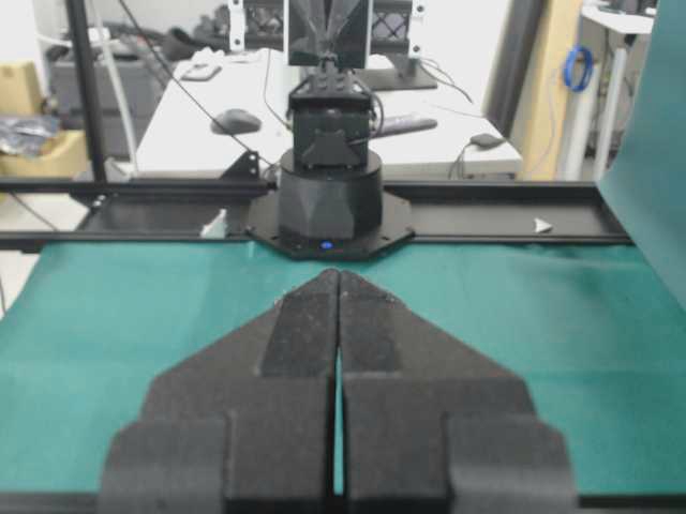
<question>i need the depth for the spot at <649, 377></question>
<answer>0.608 m</answer>
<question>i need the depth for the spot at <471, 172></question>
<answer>1.141 m</answer>
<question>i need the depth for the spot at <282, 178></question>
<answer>0.784 m</answer>
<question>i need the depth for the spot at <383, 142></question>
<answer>1.188 m</answer>
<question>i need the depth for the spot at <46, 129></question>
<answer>3.053 m</answer>
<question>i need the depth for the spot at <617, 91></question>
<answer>2.481 m</answer>
